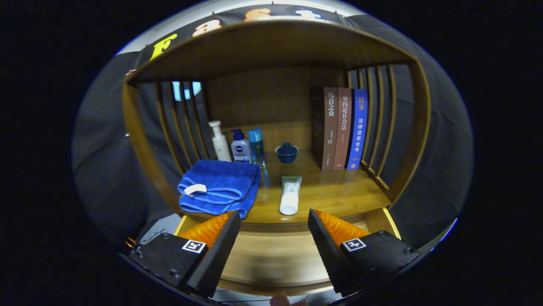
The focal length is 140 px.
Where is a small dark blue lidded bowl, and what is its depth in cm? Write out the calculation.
Pixel: (286, 152)
Edges: (278, 159), (296, 146)
Apparent size = sqrt((296 - 278)^2 + (159 - 146)^2) = 22 px
Physical size: about 7.3 cm
Distance from the camera = focal length * physical size / apparent size = 140 * 7.3 / 22 = 46.5 cm
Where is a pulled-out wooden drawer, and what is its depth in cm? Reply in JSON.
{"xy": [275, 255], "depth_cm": 26.2}
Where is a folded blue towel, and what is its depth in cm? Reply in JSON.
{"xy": [218, 187], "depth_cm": 27.3}
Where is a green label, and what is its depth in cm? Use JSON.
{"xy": [290, 194], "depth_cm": 29.3}
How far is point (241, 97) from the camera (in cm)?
43.9
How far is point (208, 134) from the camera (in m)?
0.475
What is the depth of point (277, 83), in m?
0.410
